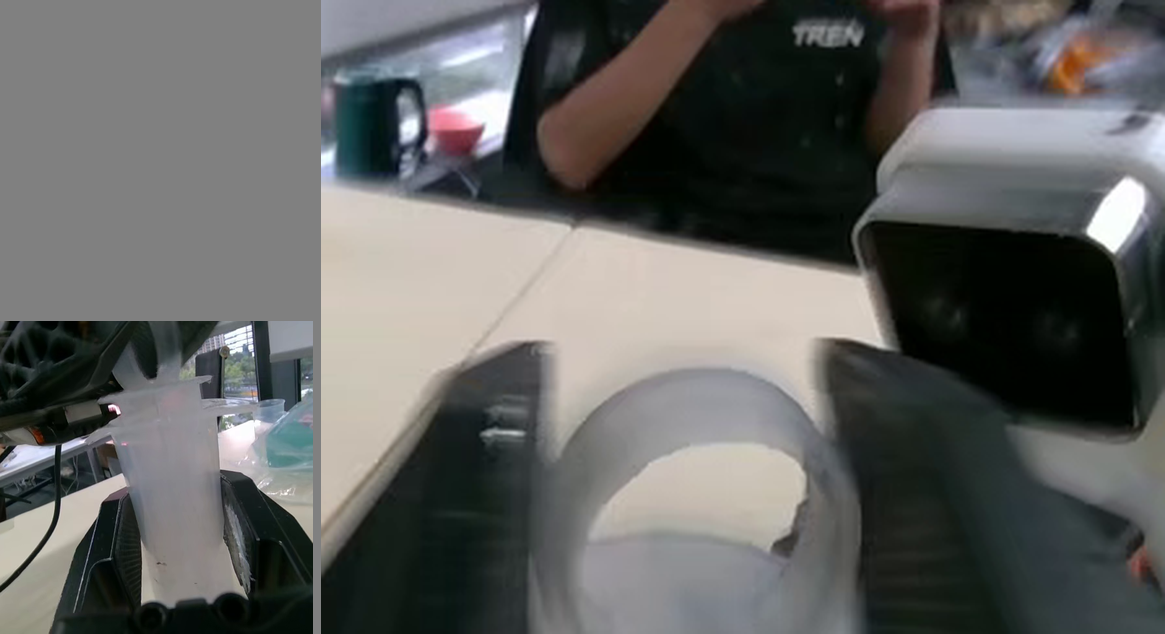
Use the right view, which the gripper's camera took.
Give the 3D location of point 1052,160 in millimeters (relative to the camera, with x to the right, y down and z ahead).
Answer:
(44, -23, 155)

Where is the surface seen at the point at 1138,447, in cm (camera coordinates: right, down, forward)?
(6.3, 2.1, 17.6)

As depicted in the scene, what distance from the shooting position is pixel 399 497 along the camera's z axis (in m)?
0.074

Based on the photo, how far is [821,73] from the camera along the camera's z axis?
1.061m

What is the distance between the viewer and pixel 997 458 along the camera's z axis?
86 mm

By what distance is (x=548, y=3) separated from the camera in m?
1.042

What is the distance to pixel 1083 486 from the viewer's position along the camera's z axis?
18.3 cm

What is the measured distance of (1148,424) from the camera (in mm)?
173

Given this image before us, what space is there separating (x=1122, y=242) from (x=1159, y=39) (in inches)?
57.84

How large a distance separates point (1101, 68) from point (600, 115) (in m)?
0.788

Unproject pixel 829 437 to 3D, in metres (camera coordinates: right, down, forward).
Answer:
(0.008, 0.012, 0.101)

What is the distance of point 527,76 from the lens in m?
1.048

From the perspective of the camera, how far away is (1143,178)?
15.1 centimetres

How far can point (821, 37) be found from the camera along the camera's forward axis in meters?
1.050
